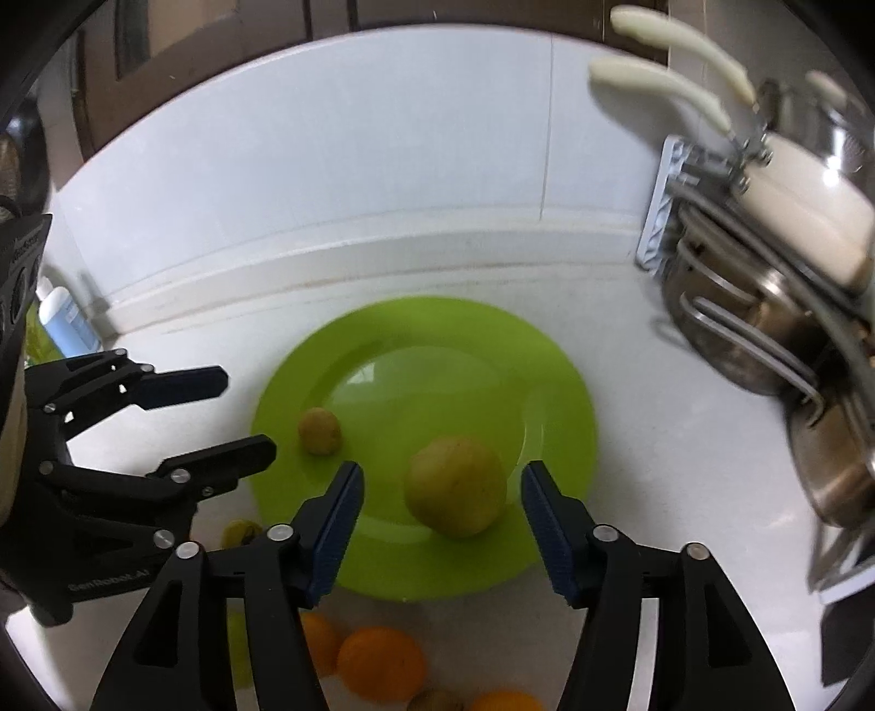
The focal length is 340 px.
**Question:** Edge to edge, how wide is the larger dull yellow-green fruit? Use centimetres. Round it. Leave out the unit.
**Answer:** 5

